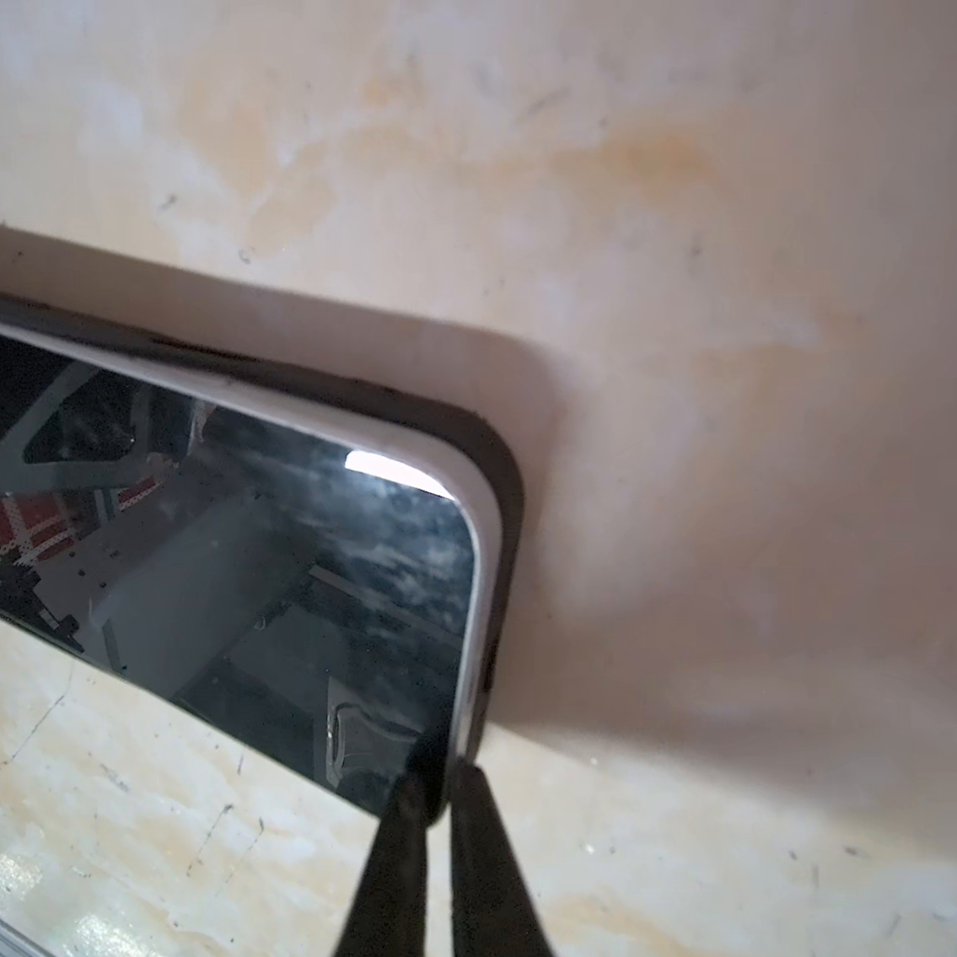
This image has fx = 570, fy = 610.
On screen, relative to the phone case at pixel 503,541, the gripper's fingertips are lower.
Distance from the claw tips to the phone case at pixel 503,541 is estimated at 4.9 cm.
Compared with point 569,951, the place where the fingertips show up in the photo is higher.
